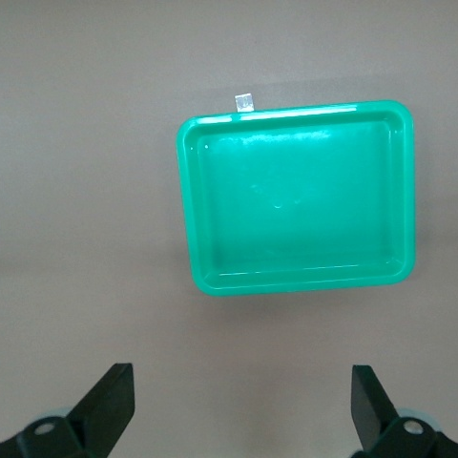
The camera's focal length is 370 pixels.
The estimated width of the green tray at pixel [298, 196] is 333 mm.
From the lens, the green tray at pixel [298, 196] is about 557 mm away.
